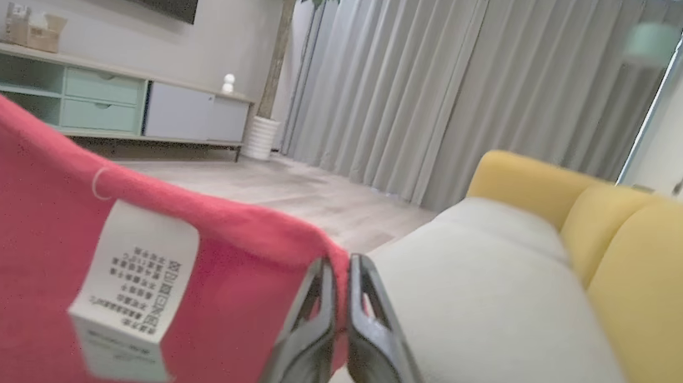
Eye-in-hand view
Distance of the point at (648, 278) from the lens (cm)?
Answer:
90.6 cm
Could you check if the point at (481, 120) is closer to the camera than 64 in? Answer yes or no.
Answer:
no
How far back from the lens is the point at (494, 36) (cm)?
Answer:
347.8 cm
